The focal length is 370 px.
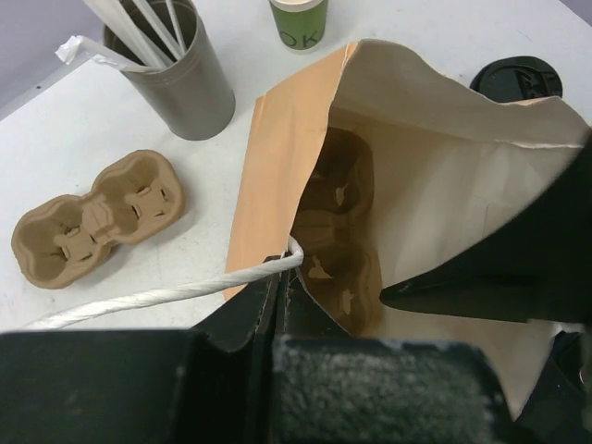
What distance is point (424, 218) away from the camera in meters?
0.238

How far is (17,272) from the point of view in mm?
489

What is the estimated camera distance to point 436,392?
0.099ft

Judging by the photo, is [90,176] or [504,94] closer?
[504,94]

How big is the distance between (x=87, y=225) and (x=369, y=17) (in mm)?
481

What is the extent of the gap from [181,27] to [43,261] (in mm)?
324

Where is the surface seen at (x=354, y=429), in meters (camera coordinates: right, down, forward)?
(0.005, 0.016, 0.029)

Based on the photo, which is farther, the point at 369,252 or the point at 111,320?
the point at 111,320

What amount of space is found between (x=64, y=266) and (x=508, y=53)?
0.660 meters

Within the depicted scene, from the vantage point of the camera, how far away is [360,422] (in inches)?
1.14

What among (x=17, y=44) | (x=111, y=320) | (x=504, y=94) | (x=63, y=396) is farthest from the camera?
(x=17, y=44)

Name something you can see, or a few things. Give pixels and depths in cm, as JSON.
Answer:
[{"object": "paper bag", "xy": [444, 185], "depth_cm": 22.3}, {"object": "bench", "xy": [213, 171], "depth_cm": 49.7}]

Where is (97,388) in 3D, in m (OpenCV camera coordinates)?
(-0.017, 0.014, 0.030)

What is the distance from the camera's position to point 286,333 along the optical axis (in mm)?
76

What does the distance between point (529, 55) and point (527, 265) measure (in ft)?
1.723

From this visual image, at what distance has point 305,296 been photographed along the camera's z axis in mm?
101

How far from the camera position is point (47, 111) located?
21.06 inches

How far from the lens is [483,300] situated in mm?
137
